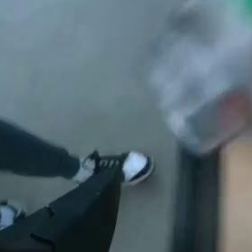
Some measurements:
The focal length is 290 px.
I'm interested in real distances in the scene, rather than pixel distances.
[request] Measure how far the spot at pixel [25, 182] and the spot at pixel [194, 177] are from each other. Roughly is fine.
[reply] 114 cm
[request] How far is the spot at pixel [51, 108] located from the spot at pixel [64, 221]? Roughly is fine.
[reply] 124 cm
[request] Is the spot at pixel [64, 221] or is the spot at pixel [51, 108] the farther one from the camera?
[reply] the spot at pixel [51, 108]
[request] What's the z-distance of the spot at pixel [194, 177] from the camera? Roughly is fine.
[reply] 12 cm
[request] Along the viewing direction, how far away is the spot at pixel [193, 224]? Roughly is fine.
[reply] 11 cm
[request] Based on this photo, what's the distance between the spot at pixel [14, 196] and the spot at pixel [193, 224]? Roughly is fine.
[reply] 115 cm
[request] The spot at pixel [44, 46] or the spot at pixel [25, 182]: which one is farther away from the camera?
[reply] the spot at pixel [44, 46]
